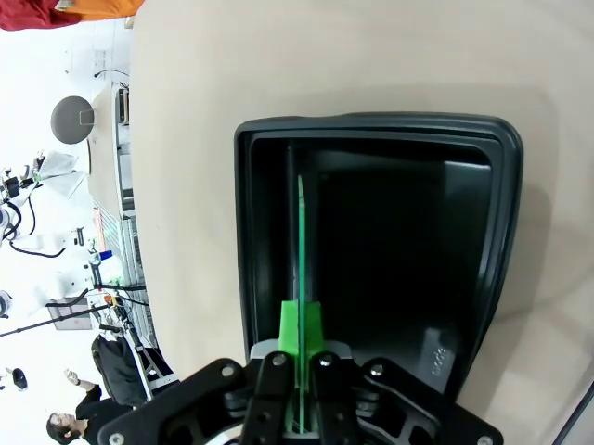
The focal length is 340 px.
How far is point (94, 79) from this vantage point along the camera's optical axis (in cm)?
228.0

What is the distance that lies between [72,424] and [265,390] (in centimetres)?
259.3

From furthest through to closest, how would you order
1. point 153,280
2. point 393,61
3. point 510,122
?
1. point 153,280
2. point 393,61
3. point 510,122

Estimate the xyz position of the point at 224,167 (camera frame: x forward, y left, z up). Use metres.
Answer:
(0.249, 0.055, 0.050)

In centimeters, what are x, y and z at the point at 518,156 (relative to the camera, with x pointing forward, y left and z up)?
(7.6, -6.2, 2.1)

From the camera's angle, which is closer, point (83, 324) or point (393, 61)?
point (393, 61)

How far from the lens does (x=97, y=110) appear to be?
134.6 centimetres

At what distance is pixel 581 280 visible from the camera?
8.5cm

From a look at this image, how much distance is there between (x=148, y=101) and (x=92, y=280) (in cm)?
127.1

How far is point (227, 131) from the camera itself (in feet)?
0.77

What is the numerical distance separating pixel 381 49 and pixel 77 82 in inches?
119.99

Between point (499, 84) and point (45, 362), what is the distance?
3.19m

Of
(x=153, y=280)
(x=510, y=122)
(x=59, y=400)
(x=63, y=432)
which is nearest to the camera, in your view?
(x=510, y=122)

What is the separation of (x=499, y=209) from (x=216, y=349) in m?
0.32

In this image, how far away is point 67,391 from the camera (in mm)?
2237

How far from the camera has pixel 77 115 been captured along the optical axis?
134.1 cm

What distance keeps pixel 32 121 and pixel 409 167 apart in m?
3.04

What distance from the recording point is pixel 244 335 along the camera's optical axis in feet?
0.67

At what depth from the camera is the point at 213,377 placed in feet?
0.34

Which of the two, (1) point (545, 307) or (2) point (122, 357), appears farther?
(2) point (122, 357)

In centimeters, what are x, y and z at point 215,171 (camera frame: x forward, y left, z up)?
(26.0, 6.4, 4.9)

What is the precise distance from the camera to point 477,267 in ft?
0.38

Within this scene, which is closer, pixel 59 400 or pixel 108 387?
pixel 108 387
